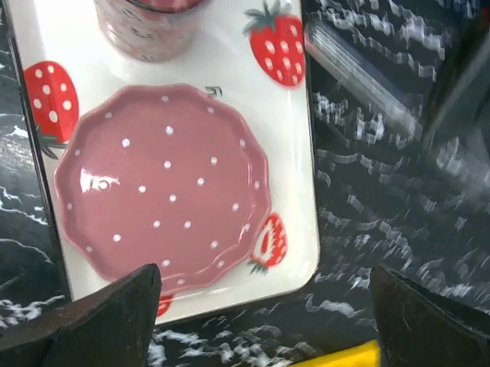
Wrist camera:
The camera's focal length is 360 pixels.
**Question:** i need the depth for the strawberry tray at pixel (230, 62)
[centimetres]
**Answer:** 36.1cm.

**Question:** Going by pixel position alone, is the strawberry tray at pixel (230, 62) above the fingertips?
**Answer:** Yes.

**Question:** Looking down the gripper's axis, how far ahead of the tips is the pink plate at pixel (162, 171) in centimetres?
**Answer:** 18.0cm.

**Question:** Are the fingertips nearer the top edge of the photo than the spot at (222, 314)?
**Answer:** Yes.

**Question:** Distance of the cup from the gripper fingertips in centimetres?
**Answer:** 20.6cm.

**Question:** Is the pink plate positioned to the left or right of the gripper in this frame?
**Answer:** Left.

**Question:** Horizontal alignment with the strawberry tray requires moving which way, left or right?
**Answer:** Left.

